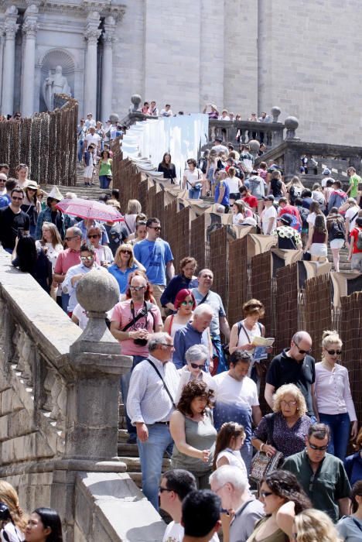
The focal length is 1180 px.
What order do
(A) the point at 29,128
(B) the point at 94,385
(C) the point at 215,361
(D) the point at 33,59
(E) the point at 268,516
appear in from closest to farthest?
(E) the point at 268,516, (B) the point at 94,385, (C) the point at 215,361, (A) the point at 29,128, (D) the point at 33,59

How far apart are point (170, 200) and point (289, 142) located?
11.1 m

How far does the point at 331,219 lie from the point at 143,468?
10.6 m

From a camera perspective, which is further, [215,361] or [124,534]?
[215,361]

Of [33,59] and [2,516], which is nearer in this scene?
[2,516]

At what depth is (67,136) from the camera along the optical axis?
27.4 metres

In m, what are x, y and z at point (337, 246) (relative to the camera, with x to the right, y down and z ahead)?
(2.51, -0.39, 18.91)

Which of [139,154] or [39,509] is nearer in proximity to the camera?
[39,509]

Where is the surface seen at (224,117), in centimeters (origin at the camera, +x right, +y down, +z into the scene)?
(134, -471, 3628)

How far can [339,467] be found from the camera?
900 centimetres

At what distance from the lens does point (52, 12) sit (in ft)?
138

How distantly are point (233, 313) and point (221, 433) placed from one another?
5618 mm

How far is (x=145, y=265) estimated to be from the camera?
49.4 feet

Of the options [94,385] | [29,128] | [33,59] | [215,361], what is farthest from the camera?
[33,59]

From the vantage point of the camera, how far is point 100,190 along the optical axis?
2509 cm

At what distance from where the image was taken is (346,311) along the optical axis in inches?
471

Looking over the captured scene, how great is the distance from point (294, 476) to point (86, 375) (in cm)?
243

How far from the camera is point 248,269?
14.3 meters

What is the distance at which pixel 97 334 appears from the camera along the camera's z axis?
31.0ft

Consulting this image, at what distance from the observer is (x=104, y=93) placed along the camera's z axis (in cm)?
4247

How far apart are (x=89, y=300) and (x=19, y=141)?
17391 mm

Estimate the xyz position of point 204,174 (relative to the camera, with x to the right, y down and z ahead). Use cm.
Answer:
(55, -223, 2731)

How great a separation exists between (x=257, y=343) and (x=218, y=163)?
49.1ft
